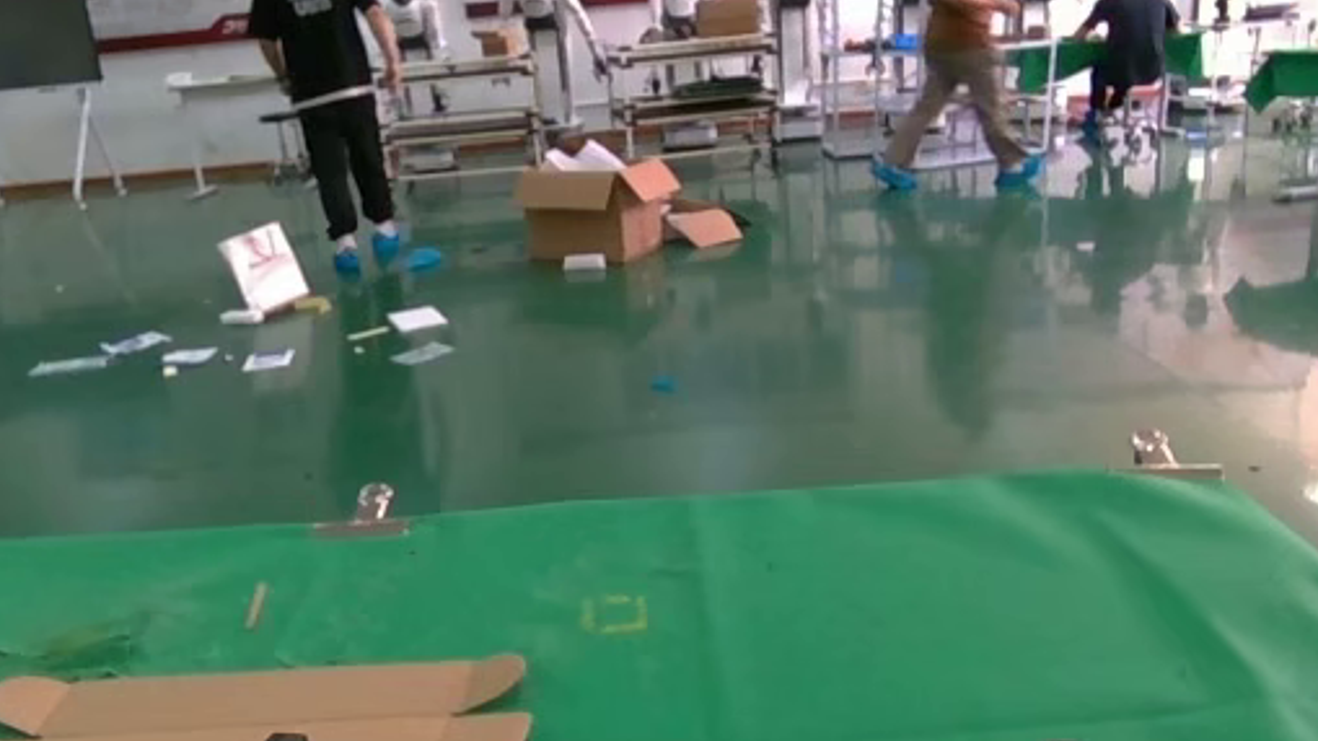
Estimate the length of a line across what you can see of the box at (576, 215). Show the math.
True size ~ 60.9 cm
Endpoints: (525, 219), (662, 210)
Apparent size = sqrt((662 - 525)**2 + (219 - 210)**2) = 137 px
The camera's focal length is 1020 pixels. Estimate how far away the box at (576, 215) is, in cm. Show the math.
Depth = focal length * true size / apparent size = 1020 * 60.9 / 137 = 453.4 cm
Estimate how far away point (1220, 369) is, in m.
3.09
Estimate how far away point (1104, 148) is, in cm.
657.4
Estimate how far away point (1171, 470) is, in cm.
74.1
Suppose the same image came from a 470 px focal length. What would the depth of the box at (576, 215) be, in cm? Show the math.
Depth = focal length * true size / apparent size = 470 * 60.9 / 137 = 208.9 cm
